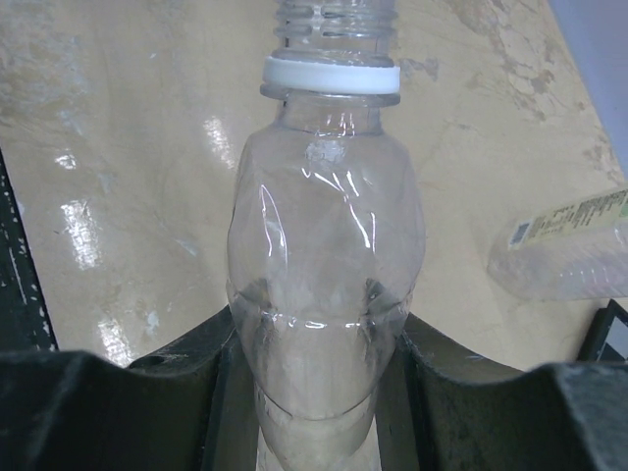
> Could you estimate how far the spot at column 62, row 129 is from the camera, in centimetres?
Around 33.8 centimetres
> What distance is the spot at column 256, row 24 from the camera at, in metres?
Around 0.413 metres
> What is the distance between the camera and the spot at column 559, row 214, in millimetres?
Around 373 millimetres
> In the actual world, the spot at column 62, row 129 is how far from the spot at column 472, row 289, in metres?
Around 0.436 metres
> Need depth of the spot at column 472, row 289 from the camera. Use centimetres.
Around 42.9 centimetres
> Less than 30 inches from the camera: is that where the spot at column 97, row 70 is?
Yes
